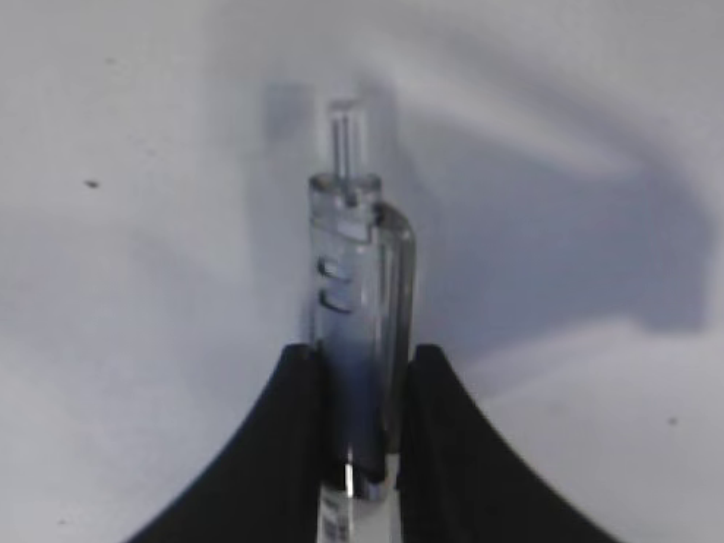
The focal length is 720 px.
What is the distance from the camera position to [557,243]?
4.45 inches

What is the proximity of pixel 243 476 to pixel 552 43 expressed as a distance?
71 mm

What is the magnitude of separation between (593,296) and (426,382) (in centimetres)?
3.3

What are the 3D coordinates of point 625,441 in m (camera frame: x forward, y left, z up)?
(0.126, -0.045, -0.029)

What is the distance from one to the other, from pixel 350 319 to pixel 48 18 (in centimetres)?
6.4

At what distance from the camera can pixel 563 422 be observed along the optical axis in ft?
0.411

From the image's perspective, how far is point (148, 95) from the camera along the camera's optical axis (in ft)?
0.357

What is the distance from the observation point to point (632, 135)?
0.106 metres

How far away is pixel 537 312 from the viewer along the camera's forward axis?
0.118m

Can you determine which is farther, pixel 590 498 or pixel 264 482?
pixel 590 498

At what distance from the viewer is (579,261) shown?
0.114 m

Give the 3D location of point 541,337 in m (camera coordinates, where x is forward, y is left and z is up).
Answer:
(0.120, -0.030, -0.011)

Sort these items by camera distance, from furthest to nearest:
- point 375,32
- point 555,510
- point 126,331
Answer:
1. point 126,331
2. point 375,32
3. point 555,510

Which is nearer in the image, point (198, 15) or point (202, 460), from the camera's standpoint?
point (198, 15)

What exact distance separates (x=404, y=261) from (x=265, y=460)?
3.9 cm

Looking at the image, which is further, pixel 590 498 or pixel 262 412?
pixel 590 498

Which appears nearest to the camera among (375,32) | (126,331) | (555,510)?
(555,510)

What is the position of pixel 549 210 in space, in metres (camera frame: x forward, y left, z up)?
(0.111, -0.029, 0.010)

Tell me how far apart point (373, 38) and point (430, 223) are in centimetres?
3.0

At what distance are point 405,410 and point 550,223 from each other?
3.7 centimetres

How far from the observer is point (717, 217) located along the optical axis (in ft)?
0.360

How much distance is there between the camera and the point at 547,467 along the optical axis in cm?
12.9

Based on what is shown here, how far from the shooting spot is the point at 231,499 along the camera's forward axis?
76 mm
